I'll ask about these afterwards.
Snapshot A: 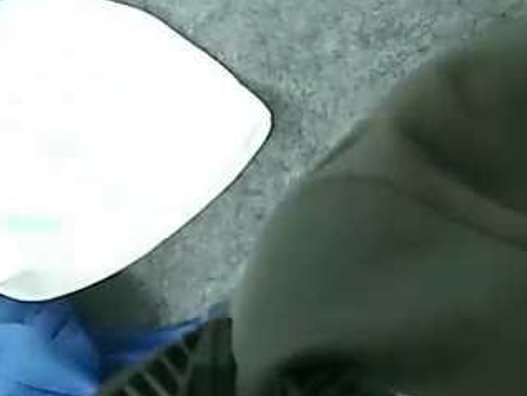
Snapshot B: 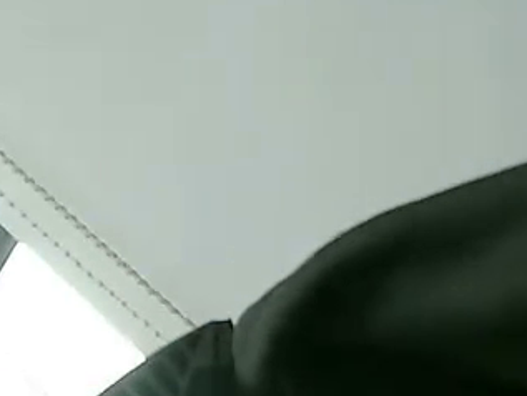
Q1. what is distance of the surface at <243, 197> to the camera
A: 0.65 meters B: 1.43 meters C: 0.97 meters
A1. A

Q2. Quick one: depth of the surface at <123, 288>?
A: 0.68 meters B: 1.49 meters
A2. A

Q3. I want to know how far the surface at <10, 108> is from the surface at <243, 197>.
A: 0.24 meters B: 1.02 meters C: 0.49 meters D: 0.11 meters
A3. A

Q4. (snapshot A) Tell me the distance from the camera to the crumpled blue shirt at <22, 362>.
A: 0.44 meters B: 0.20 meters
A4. B

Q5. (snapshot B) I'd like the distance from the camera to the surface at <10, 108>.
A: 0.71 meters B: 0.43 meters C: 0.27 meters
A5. A

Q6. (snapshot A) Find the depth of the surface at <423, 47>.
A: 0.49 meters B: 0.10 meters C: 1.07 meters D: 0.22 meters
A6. D

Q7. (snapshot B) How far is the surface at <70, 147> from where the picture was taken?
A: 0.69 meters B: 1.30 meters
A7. A

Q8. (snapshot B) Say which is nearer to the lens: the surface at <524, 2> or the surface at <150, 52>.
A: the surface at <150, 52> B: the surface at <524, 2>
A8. B

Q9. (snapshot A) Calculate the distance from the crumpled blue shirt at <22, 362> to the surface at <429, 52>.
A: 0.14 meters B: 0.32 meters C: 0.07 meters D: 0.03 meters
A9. A

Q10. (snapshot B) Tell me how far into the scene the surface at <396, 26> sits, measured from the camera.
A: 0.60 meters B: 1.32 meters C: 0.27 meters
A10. A

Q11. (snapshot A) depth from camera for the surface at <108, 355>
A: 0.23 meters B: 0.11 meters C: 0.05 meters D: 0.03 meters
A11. A

